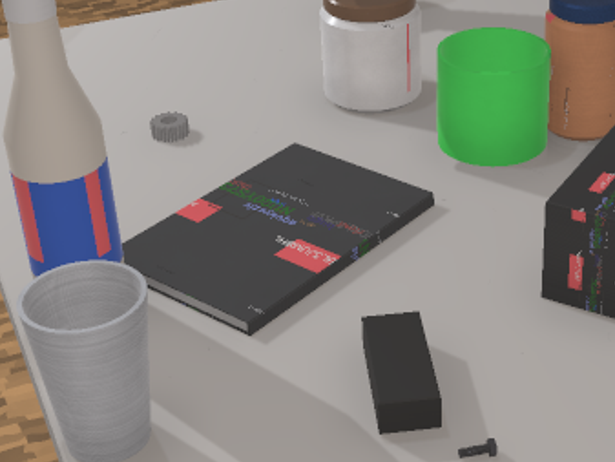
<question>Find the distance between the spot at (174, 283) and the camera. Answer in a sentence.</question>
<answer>By my estimate, the spot at (174, 283) is 90 cm from the camera.</answer>
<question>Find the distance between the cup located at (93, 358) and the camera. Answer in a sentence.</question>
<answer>By my estimate, the cup located at (93, 358) is 71 cm from the camera.</answer>
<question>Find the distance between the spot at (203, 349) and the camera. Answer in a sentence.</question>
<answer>By my estimate, the spot at (203, 349) is 85 cm from the camera.</answer>
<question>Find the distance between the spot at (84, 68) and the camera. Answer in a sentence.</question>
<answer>By my estimate, the spot at (84, 68) is 123 cm from the camera.</answer>
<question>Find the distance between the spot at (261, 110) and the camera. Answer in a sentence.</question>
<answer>By my estimate, the spot at (261, 110) is 114 cm from the camera.</answer>
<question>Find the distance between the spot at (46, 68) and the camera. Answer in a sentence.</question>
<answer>By my estimate, the spot at (46, 68) is 79 cm from the camera.</answer>
